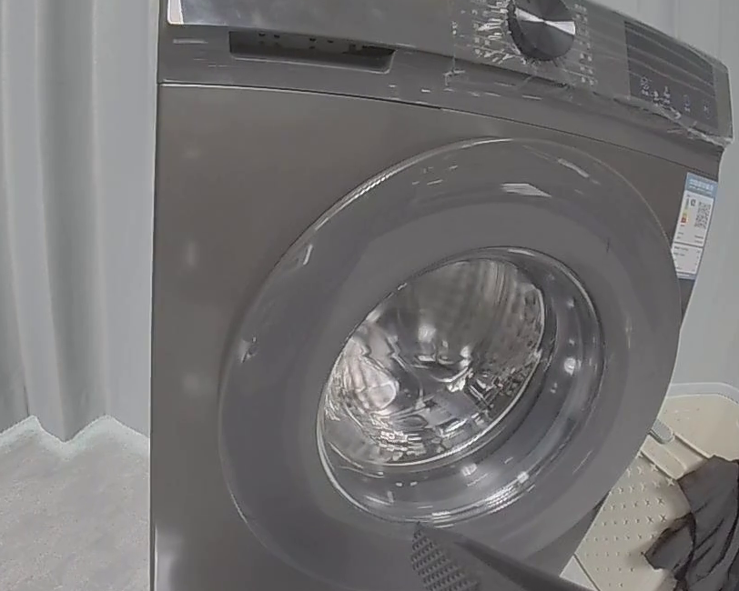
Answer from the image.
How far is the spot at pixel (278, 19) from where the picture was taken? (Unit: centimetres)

29.8cm.

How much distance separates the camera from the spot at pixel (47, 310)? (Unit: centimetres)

75.7cm.

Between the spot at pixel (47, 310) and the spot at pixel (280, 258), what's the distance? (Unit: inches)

26.1in.

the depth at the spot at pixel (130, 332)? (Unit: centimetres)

85.0cm.

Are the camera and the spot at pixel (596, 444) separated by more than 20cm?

Yes.

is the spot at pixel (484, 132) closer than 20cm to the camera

No.

